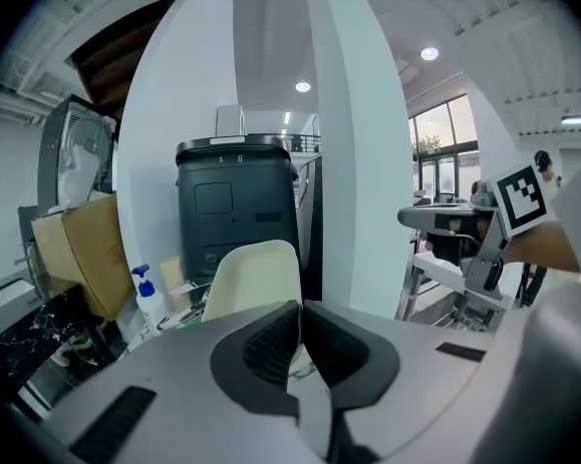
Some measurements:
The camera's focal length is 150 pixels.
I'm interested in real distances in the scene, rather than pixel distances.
The point at [280, 93] and the point at [252, 88] are 3 feet apart.
Of the pair the point at [419, 228] and the point at [299, 107], the one farther out is the point at [299, 107].
Measured from the camera, the closer of the point at [186, 178] and the point at [261, 120] is the point at [186, 178].
The z-distance from the camera to the point at [280, 93] is 12 feet.
Of the point at [166, 171] and the point at [252, 88], the more distant from the viewpoint is the point at [252, 88].
Taking depth into account, the point at [166, 171] and the point at [261, 120] are 17 feet apart.
